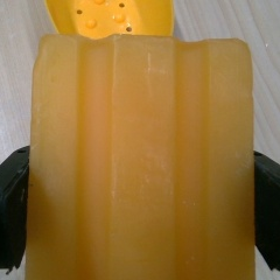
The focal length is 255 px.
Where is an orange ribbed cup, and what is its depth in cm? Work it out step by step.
Position in the image: (140, 158)
Endpoints: (29, 157), (252, 157)
Size in the image = 252 − 29 = 223 px
Real size ≈ 6.7 cm
Depth = focal length × real size ÷ size in the image = 255 × 6.7 ÷ 223 = 7.7 cm
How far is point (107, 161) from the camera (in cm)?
7.3
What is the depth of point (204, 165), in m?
0.074
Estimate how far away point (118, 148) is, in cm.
7.2
